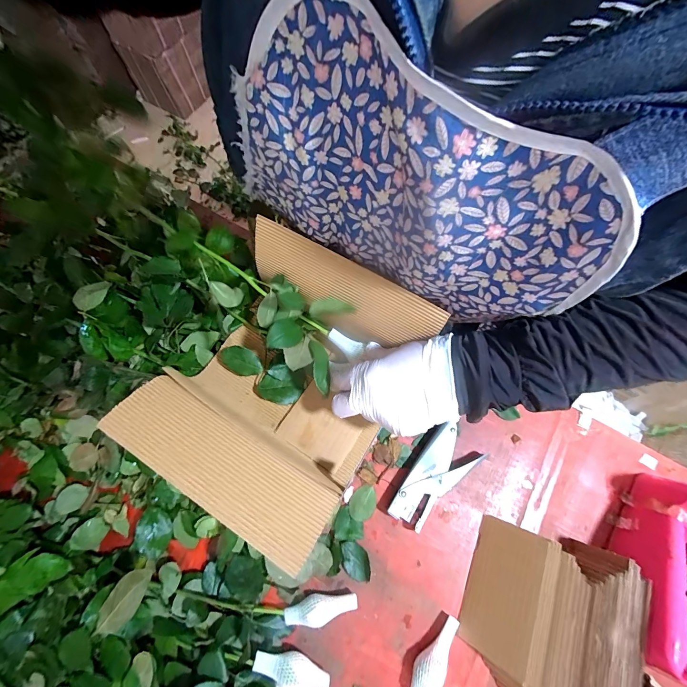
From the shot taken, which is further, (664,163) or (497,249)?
(497,249)

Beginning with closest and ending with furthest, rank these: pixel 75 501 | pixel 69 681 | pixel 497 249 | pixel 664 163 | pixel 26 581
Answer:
pixel 664 163 < pixel 497 249 < pixel 69 681 < pixel 26 581 < pixel 75 501

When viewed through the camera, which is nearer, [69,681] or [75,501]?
[69,681]

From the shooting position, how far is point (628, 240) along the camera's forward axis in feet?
0.53

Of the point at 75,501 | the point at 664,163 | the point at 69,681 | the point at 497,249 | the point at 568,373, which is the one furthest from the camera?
the point at 75,501

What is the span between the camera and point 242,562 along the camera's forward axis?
0.41 metres

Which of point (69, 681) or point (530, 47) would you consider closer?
point (530, 47)

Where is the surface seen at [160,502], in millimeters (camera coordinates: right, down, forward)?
(-243, 211, 440)

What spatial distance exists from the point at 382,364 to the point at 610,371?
0.17m

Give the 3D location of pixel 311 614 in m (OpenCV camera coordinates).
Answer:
(-0.037, 0.319, 0.389)

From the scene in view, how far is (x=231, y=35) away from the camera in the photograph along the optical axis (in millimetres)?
198

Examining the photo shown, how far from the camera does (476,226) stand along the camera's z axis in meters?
0.20

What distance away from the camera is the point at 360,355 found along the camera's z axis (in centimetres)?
36.5

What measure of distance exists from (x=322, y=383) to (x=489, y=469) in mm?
291

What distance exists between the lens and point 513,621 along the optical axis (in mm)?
366

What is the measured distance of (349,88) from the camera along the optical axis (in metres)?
0.19

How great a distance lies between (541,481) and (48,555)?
62.0 cm

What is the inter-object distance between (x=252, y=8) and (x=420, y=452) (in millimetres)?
461

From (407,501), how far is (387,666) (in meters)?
0.18

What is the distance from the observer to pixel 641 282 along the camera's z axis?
19.6cm

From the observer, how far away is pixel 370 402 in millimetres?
291

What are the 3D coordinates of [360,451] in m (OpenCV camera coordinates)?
(0.019, 0.120, 0.367)

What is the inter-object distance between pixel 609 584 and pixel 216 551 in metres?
0.45
